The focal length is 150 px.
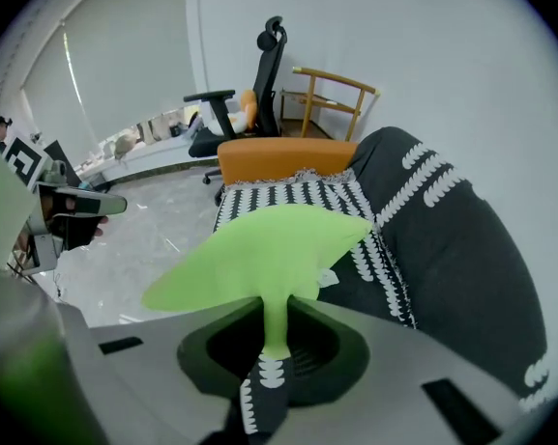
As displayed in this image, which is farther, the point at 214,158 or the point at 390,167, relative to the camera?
the point at 214,158

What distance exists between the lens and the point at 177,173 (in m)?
1.351

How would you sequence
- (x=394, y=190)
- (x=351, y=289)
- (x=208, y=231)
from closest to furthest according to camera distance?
1. (x=351, y=289)
2. (x=394, y=190)
3. (x=208, y=231)

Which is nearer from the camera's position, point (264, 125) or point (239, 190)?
point (239, 190)

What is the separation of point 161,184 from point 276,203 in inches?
56.71

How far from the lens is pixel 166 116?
1.016 meters

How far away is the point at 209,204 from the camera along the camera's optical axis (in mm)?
1043

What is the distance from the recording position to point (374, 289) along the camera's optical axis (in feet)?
1.003

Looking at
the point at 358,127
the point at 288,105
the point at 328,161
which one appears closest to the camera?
the point at 328,161

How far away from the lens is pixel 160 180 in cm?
129.1

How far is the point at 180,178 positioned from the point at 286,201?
1.363 meters

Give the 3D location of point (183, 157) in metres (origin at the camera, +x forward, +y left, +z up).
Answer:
(1.288, 0.992, 0.678)

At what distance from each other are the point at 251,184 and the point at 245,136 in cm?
45.0

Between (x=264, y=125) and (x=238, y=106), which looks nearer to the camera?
(x=264, y=125)

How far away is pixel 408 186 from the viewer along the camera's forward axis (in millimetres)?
321

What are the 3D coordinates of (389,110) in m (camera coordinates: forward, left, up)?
(0.412, -0.434, 0.447)

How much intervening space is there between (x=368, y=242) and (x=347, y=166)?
0.306 metres

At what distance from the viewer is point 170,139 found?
1120 mm

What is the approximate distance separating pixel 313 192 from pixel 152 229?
1161 mm

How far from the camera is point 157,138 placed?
1.086 meters

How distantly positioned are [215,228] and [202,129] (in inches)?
37.08

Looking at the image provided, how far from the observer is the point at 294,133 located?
84.5 cm

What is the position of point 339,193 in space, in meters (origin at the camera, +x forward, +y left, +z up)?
(0.532, -0.234, 0.112)
